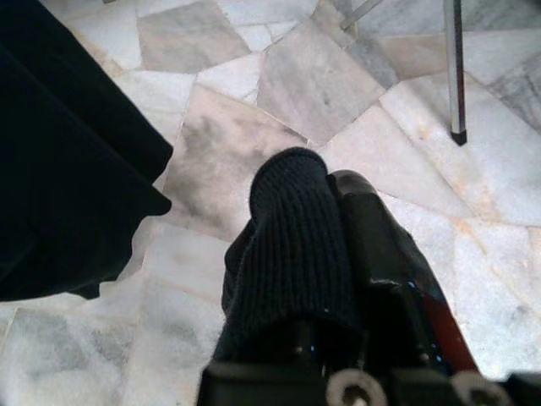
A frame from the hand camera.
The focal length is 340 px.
**Question:** Tell me whether pixel column 203, row 354 is closer to the camera than pixel column 200, row 206.
**Answer:** yes

**Question:** Depth estimate for pixel column 233, row 97, please.
**Answer:** roughly 34.0 inches

**Question:** Pixel column 228, row 25 — depth?
**Answer:** roughly 37.4 inches

**Question:** quick q: pixel column 509, row 206 under 40 inches from the cam?
**Answer:** yes

**Question:** What is the depth value of pixel column 108, row 284?
**Answer:** roughly 27.9 inches

**Question:** Let me know the depth of pixel column 402, row 372.
**Answer:** roughly 2.5 inches

